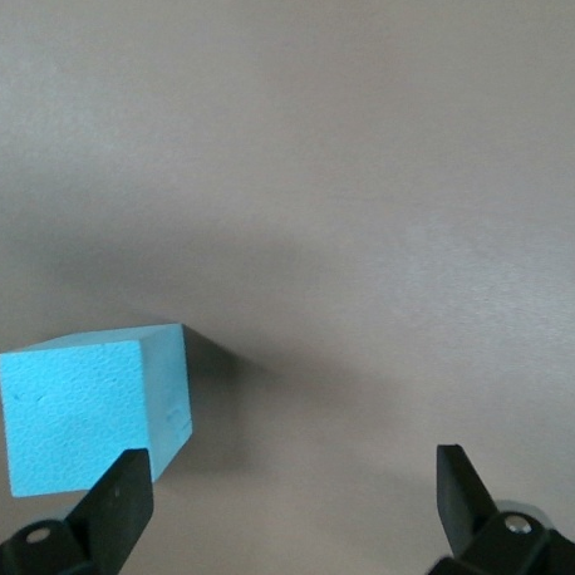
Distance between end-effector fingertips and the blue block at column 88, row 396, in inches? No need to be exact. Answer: About 4 inches straight-line.
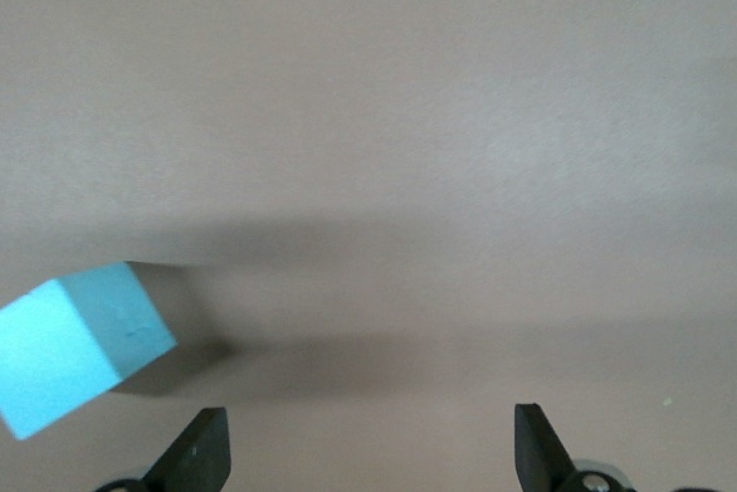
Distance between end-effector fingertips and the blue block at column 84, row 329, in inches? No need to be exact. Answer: About 6 inches straight-line.
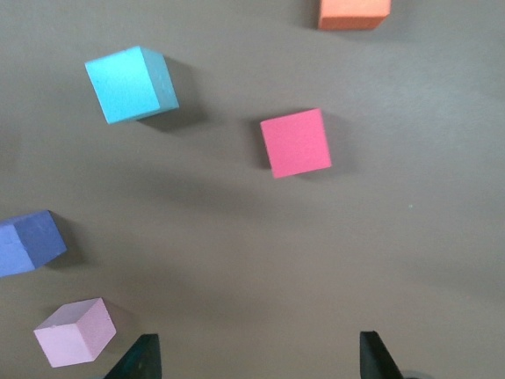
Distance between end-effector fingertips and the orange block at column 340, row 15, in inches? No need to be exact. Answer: About 11 inches straight-line.
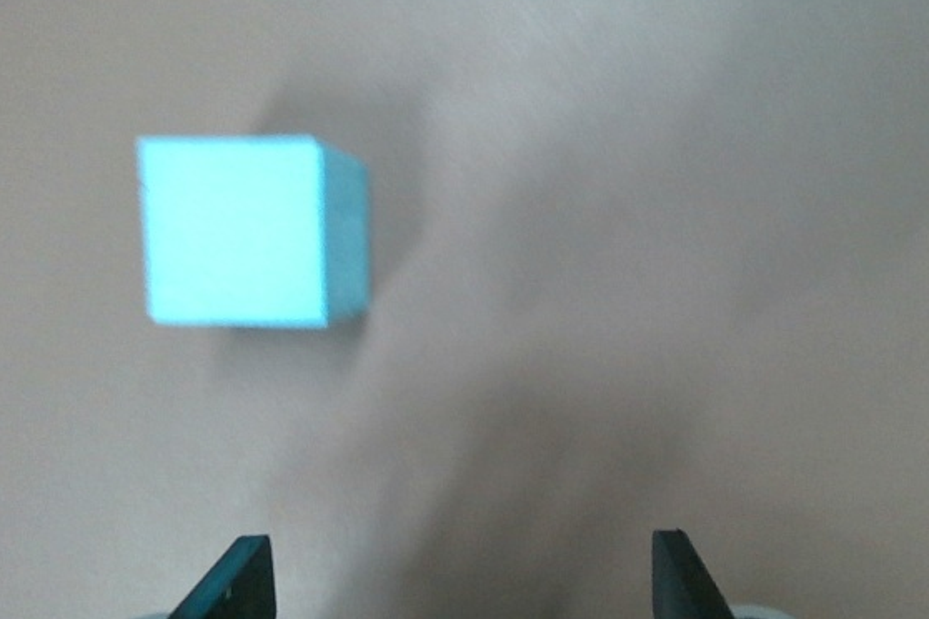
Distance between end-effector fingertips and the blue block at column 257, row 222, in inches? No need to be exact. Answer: About 5 inches straight-line.
